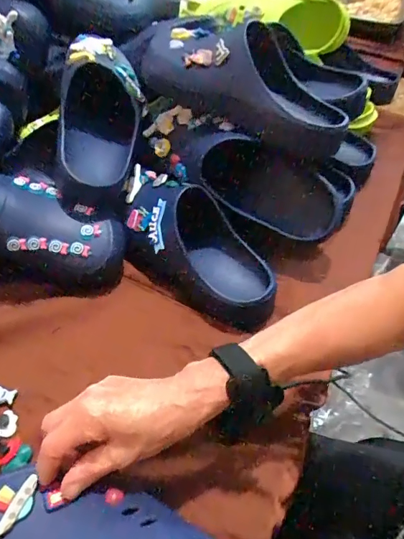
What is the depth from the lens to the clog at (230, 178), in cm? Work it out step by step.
Edge pixels: (144, 122), (342, 223)
Actual size across the view: about 28.7 cm
Apparent size = sqrt((342 - 144)^2 + (223 - 122)^2) = 222 px
Focal length: about 420 px
Distance = focal length * actual size / apparent size = 420 * 28.7 / 222 = 54.3 cm
